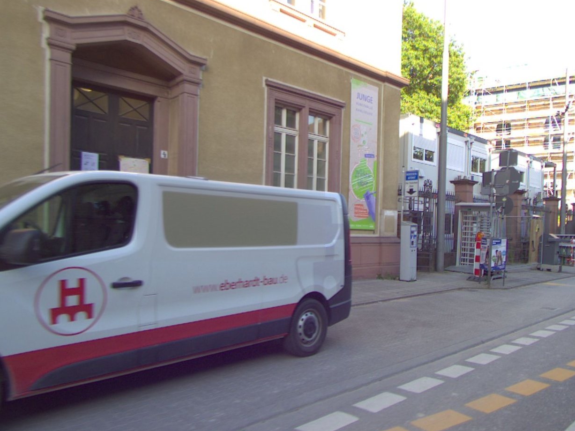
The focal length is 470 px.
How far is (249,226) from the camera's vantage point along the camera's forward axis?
485cm

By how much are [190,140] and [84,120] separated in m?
1.96

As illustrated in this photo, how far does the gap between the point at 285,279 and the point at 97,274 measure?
2.07m

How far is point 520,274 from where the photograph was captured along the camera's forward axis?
50.7 ft

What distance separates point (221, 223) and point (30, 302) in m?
1.79

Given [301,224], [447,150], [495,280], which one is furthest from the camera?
[447,150]

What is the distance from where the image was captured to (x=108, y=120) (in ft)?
30.6

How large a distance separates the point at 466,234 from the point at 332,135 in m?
7.86

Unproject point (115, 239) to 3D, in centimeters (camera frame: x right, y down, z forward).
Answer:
(-156, 21, 431)

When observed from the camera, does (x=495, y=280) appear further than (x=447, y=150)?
No

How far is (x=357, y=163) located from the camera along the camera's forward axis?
1298cm

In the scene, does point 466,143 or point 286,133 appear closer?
point 286,133

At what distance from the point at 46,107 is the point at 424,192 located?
469 inches

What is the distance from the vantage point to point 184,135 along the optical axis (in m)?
9.45

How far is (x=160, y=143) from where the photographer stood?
388 inches

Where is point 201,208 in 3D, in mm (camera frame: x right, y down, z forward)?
(-779, -61, 4295)

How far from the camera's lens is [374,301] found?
9.63 m

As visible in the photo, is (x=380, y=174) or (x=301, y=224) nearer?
(x=301, y=224)

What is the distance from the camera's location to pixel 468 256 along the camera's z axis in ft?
56.7

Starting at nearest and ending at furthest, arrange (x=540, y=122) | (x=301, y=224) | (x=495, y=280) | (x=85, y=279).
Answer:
(x=85, y=279)
(x=301, y=224)
(x=495, y=280)
(x=540, y=122)

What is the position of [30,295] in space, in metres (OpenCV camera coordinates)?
(-1.82, 0.55, 3.37)

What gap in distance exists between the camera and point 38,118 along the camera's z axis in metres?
7.79

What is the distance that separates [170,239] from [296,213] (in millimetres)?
1646
